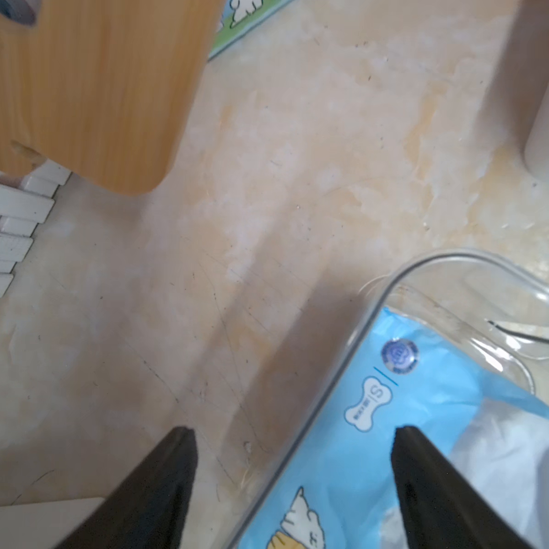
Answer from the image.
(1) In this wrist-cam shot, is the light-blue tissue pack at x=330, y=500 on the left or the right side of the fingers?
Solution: right
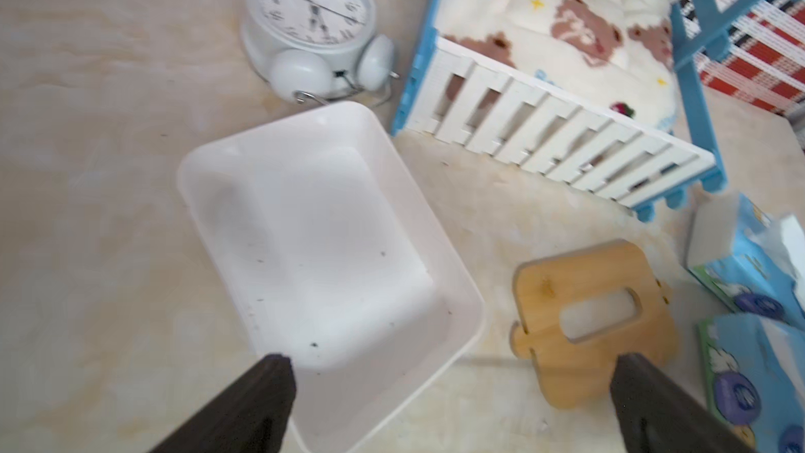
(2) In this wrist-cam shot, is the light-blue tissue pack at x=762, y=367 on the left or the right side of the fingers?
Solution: right
